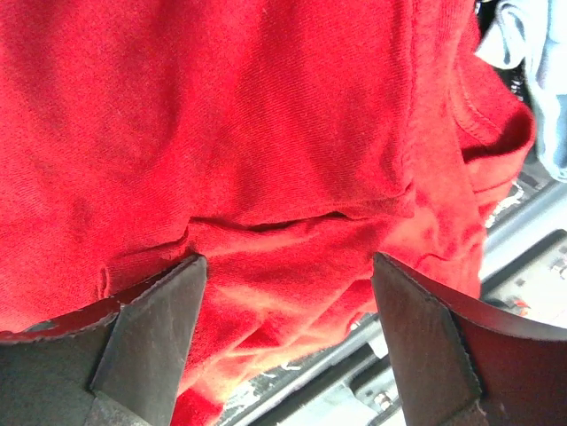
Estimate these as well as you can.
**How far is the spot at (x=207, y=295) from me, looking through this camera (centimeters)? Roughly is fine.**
14 cm

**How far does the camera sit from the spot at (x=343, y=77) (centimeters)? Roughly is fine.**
10 cm

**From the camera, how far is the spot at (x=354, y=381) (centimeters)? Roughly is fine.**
26 cm

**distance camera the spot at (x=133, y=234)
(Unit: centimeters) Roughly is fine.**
12 cm

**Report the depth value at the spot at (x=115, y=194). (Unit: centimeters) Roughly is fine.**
12 cm

